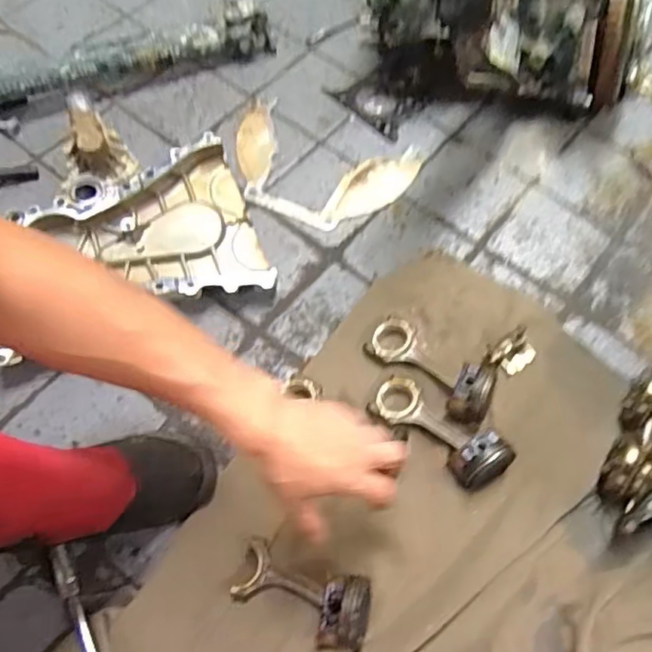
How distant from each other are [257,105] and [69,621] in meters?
0.741

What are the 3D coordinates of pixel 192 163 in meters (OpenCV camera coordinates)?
(-0.173, -0.220, 0.825)

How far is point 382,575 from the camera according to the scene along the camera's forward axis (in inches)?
25.00

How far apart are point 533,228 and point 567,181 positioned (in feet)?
0.332

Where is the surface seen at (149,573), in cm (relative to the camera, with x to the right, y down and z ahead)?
(-18.4, 26.6, 65.7)

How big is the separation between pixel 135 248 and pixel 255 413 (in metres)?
0.408

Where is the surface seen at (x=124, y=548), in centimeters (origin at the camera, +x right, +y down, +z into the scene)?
(-21.3, 24.3, 66.8)

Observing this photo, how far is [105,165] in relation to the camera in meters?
0.784

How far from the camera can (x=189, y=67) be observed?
96.4 cm

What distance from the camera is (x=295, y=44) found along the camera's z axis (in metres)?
1.016

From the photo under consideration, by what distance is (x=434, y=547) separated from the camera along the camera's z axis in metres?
0.648

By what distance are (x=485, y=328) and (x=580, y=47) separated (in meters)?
0.415

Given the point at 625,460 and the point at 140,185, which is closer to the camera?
the point at 625,460

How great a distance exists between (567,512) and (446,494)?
0.461ft

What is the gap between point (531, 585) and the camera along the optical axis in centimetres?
62.9

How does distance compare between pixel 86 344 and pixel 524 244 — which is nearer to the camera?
pixel 86 344

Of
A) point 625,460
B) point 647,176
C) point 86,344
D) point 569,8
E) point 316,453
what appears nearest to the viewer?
point 86,344

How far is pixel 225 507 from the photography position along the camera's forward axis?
2.234 feet

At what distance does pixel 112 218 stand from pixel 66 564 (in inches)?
16.32

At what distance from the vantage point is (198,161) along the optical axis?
2.720ft

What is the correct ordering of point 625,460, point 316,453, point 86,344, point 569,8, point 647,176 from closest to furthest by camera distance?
point 86,344
point 316,453
point 625,460
point 569,8
point 647,176

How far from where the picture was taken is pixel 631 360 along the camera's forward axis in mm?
750
